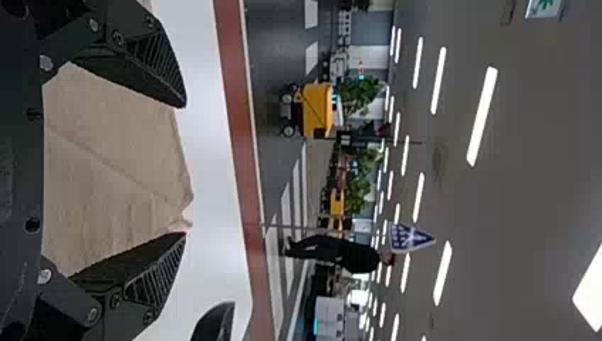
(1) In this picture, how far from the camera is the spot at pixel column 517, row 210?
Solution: 3.018m.
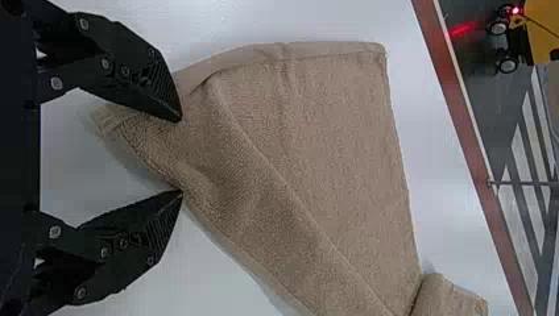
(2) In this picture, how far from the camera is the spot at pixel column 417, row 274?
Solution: 0.391m.
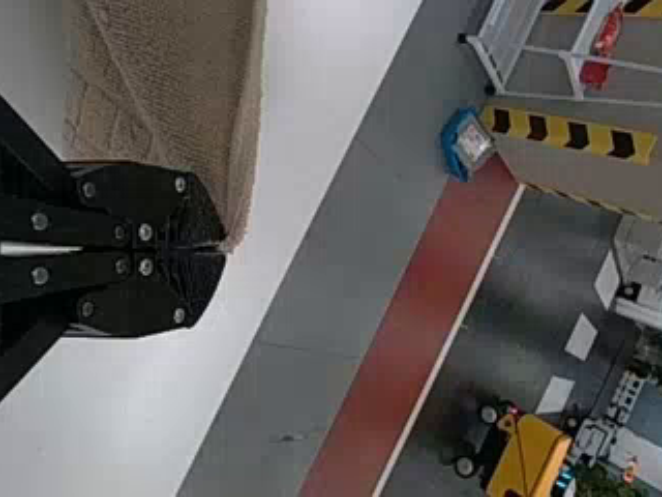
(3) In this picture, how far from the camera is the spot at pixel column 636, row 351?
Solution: 11.652m.
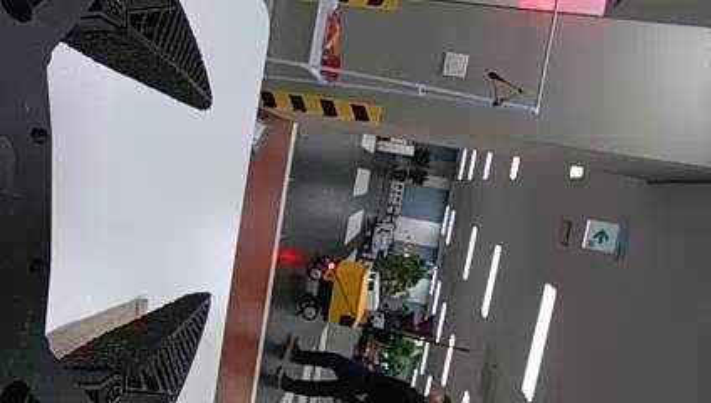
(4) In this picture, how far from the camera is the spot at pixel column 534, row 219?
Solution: 4.844m.
